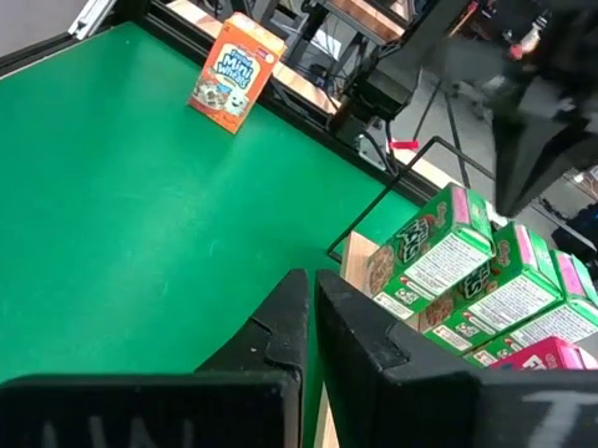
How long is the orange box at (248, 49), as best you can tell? 12 centimeters
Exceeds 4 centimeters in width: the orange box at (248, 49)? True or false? true
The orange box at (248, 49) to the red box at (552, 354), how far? 41 centimeters
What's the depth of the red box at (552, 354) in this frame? 27 centimeters
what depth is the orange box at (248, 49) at 47 centimeters
